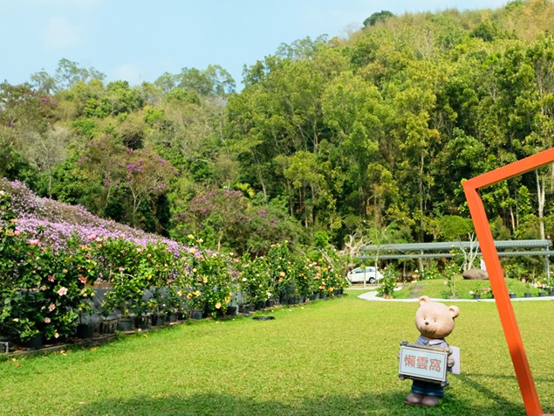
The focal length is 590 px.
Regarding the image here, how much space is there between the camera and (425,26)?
40.7 metres

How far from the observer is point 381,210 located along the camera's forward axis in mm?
28293

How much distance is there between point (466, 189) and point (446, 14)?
51.9 m

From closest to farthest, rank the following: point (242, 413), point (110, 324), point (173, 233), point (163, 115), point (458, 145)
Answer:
point (242, 413), point (110, 324), point (173, 233), point (458, 145), point (163, 115)

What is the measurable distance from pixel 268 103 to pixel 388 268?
54.8ft

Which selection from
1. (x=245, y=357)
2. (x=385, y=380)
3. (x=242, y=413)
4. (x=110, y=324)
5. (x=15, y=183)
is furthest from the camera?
(x=15, y=183)

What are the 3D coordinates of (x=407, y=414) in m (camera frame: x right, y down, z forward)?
(0.90, 1.43, 4.02)

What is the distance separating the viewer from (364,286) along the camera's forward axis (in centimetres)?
2333

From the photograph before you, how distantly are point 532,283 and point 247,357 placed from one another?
46.4 feet

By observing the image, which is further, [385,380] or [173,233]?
[173,233]

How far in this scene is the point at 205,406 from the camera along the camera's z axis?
4371mm

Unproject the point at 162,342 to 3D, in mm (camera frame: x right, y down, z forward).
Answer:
(-1463, 1734, 7865)

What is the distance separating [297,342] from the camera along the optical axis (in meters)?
7.60

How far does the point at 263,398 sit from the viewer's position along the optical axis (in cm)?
462

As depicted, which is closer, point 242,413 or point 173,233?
point 242,413

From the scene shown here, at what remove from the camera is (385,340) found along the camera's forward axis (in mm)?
7607

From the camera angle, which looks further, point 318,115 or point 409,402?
point 318,115

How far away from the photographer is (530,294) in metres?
15.3

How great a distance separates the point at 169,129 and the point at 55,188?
13708 millimetres

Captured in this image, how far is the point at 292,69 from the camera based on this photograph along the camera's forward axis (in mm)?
31127

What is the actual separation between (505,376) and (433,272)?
1612 centimetres

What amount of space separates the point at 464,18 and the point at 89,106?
31.2m

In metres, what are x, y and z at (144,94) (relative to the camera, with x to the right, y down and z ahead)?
(-9.79, -8.43, 45.71)
